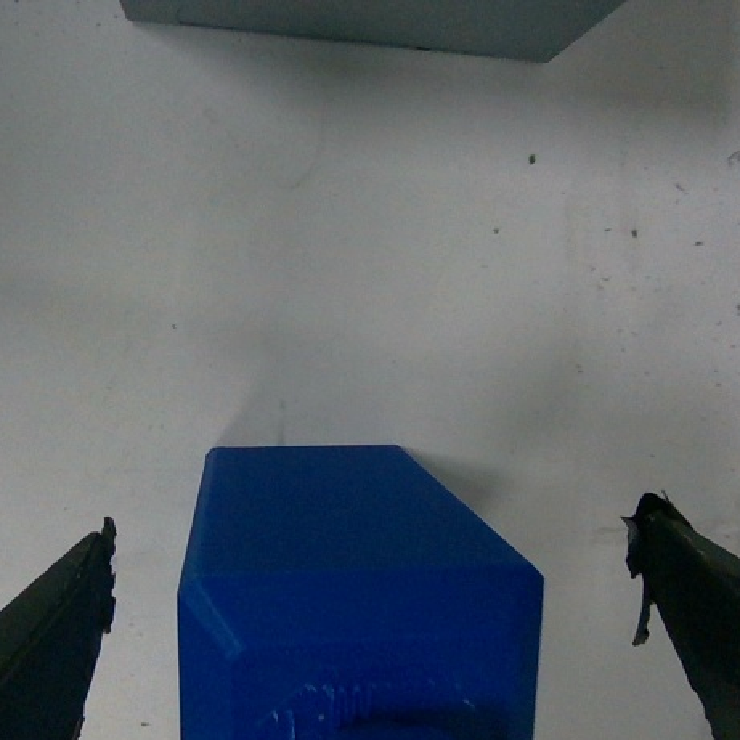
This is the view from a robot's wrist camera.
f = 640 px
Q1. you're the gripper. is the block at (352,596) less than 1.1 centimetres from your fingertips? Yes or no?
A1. no

